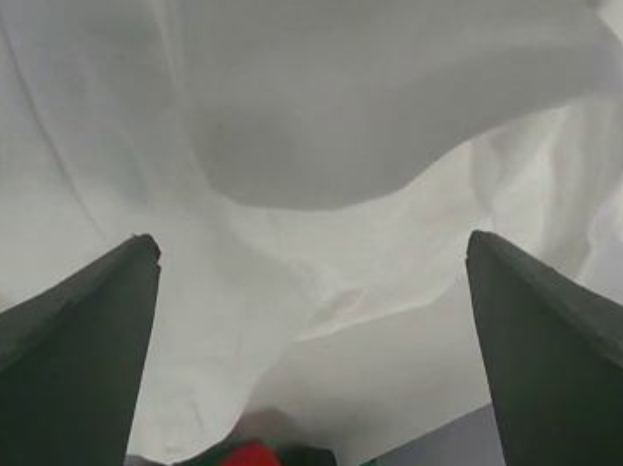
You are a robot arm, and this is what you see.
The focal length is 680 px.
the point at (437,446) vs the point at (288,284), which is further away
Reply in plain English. Given the point at (437,446) and the point at (288,284), the farther one from the lens is the point at (437,446).
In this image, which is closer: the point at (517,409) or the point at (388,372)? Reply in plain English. Measured from the camera, the closer of the point at (517,409) and the point at (388,372) is the point at (517,409).
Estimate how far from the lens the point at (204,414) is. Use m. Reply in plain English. The depth of the point at (204,414) is 0.216 m.
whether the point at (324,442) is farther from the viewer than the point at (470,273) yep
